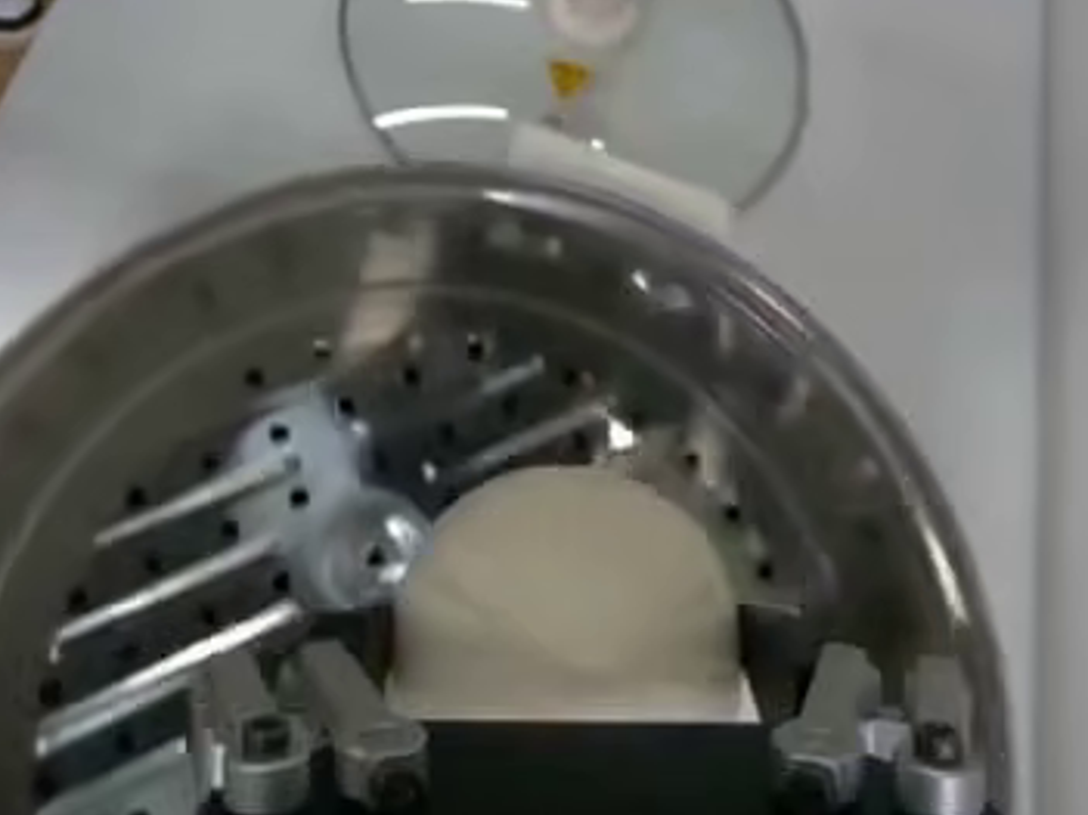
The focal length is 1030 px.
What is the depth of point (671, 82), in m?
0.61
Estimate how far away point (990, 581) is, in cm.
52.2
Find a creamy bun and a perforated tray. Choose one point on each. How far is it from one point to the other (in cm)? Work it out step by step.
Creamy bun: at (562, 596), depth: about 23.2 cm
Perforated tray: at (184, 587), depth: about 31.9 cm
Gap in the image plane: about 11.5 cm
Depth gap = 31.9 - 23.2 = 8.7 cm
Total distance = sqrt(gap in the image plane^2 + depth gap^2) = sqrt(11.5^2 + 8.7^2) = 14.4 cm
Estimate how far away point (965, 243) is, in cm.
60.0
